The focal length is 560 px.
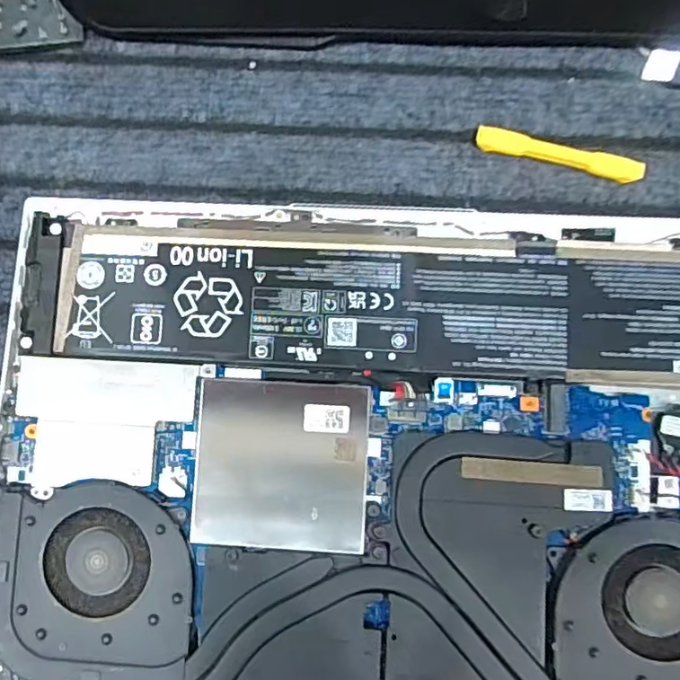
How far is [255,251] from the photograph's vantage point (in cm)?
27.7

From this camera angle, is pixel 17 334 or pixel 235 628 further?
pixel 17 334

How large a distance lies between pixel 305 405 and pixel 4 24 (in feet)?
0.873

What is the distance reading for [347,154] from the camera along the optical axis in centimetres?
31.6

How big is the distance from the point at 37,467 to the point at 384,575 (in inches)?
6.57

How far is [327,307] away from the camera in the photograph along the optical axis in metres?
0.272

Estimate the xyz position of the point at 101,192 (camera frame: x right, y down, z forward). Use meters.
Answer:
(-0.126, -0.076, 0.296)

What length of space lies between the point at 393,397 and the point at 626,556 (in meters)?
0.123

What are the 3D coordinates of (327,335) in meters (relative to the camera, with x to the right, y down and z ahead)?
(-0.008, -0.001, 0.268)

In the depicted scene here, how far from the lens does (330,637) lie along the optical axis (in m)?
0.231

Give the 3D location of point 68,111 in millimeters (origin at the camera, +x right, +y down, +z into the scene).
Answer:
(-147, -120, 308)

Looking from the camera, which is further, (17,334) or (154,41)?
(154,41)

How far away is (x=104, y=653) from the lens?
0.712ft

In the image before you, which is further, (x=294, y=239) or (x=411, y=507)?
(x=294, y=239)

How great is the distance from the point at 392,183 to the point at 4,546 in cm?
26.0

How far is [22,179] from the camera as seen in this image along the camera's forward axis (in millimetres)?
296

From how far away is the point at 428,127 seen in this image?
1.063ft

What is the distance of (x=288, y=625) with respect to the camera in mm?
230

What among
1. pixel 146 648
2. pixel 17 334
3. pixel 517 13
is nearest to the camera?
pixel 146 648

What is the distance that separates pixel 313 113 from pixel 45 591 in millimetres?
272

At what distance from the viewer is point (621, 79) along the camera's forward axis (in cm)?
33.8

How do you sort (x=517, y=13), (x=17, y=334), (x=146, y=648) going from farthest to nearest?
(x=517, y=13)
(x=17, y=334)
(x=146, y=648)

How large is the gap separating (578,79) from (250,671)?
33.1 centimetres
